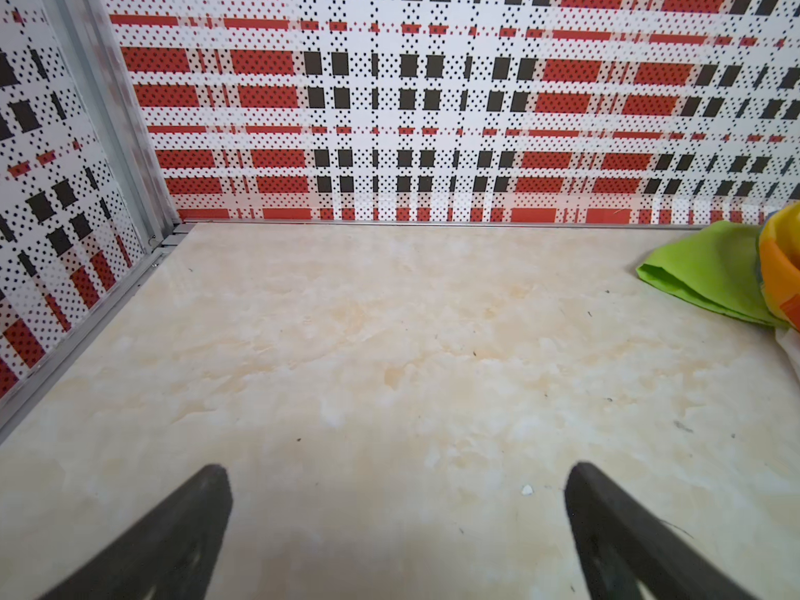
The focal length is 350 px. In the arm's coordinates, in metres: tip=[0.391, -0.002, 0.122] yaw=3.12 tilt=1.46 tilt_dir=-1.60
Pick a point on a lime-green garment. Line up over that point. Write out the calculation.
Lime-green garment: at (703, 269)
Spot straight below the gripper: below the picture
Error right in the picture ~ 0.323 m
Error up in the picture ~ 0.253 m
Picture right, in the arm's axes = (cos(yaw), sin(yaw)) = (cos(3.12), sin(3.12)) = (-1.000, 0.022)
Picture up, in the arm's axes = (-sin(yaw), cos(yaw)) = (-0.022, -1.000)
Move = error right * picture right + error up * picture up = 0.323 * (-1.000, 0.022) + 0.253 * (-0.022, -1.000) = (-0.329, -0.246) m
Target = tip + move = (0.391, -0.002) + (-0.329, -0.246) = (0.062, -0.248) m
Distance to move = sqrt((-0.329)**2 + (-0.246)**2) = 0.411 m
Lined up already (within 0.02 m)? 0.411 >= 0.02, so no
